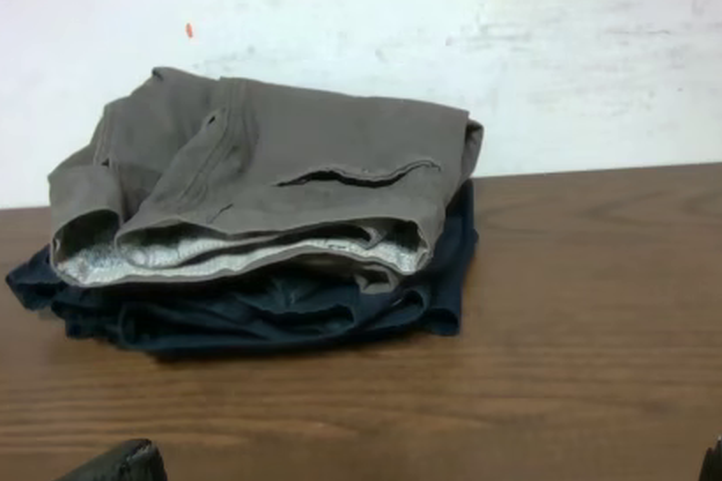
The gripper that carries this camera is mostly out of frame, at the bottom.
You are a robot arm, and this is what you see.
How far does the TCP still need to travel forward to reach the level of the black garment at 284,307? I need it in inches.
The approach depth from the fingertips to the black garment at 284,307 is about 9.1 in.

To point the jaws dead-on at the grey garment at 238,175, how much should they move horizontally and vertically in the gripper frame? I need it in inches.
To center the grey garment at 238,175 on the tool axis, the gripper moves 5.7 in left and 2.1 in down.

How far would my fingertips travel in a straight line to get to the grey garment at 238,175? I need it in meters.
Distance from the claw tips to the grey garment at 238,175 is estimated at 0.369 m.

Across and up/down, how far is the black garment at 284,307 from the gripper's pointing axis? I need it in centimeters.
Aligning the claw with the black garment at 284,307 in the end effector's frame takes 9.3 cm left and 10.5 cm down.

